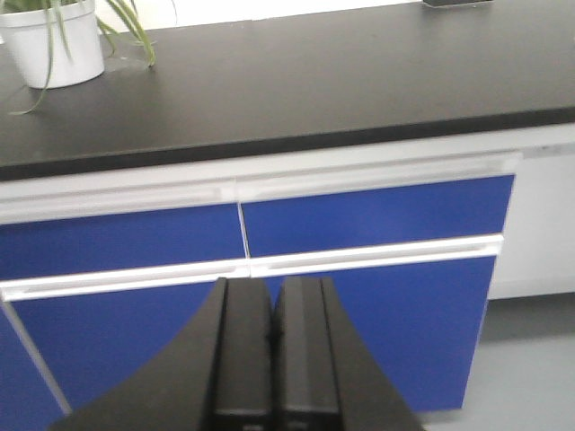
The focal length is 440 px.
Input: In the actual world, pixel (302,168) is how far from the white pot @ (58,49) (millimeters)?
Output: 454
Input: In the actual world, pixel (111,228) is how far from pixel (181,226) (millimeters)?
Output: 89
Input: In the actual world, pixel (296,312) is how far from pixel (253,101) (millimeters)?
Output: 533
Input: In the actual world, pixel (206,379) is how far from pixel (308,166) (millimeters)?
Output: 467
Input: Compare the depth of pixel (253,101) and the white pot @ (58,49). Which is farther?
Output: white pot @ (58,49)
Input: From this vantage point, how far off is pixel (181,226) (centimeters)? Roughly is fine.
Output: 61
